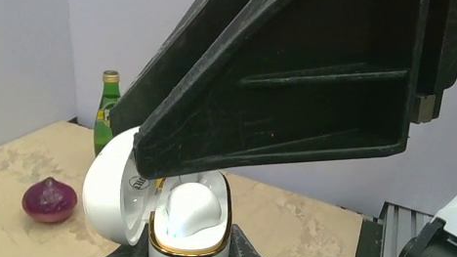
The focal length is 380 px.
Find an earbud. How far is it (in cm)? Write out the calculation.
Pixel: (192, 206)
Endpoints: (167, 210), (221, 208)
Apparent size = √((221 − 167)² + (210 − 208)²) = 54 px
Real size ≈ 1.4 cm
Distance from the camera = focal length × real size ÷ apparent size = 380 × 1.4 ÷ 54 = 9.9 cm
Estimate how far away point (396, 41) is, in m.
0.106
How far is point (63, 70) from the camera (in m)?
0.869
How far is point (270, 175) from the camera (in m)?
0.784
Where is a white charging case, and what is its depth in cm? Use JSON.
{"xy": [123, 201], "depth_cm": 9.5}
